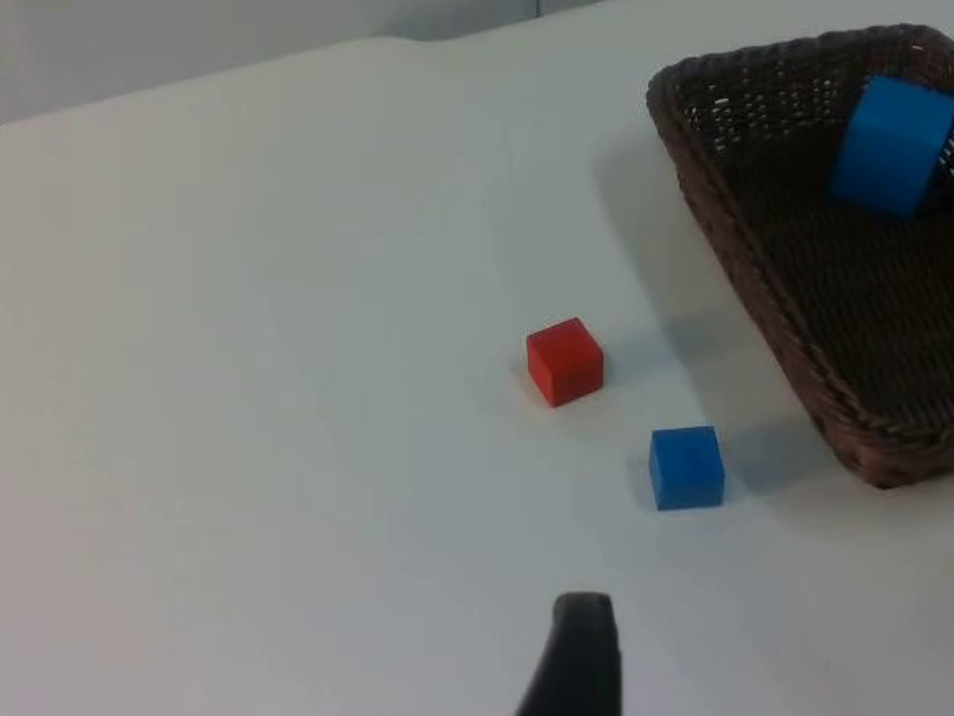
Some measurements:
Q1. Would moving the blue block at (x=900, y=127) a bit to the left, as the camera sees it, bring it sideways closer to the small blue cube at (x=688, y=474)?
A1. yes

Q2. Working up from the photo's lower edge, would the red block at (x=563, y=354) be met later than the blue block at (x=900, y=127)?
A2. no

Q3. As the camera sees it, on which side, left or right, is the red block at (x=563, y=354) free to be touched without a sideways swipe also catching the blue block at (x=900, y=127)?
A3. left

